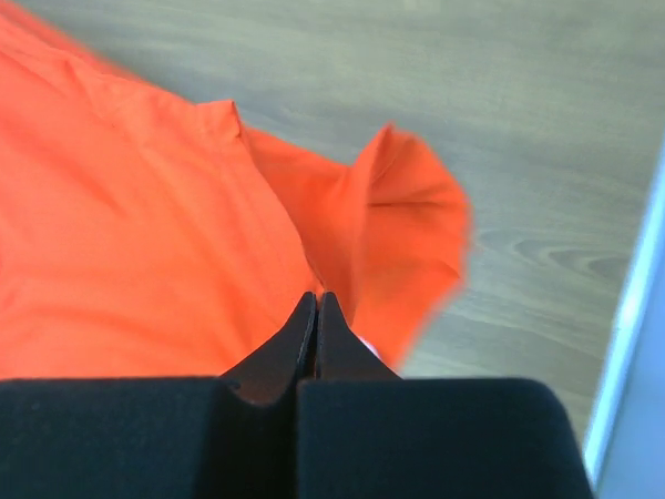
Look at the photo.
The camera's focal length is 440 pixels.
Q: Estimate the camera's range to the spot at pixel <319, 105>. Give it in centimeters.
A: 32.4 centimeters or so.
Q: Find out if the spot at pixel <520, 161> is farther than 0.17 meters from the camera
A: yes
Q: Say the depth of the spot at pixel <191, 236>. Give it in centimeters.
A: It's roughly 30.5 centimeters from the lens.
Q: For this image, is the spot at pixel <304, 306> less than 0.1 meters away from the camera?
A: no
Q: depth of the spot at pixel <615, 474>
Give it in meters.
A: It's about 0.292 meters away.
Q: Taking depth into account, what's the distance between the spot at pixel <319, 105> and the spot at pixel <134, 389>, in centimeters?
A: Best guess: 31.3 centimeters.
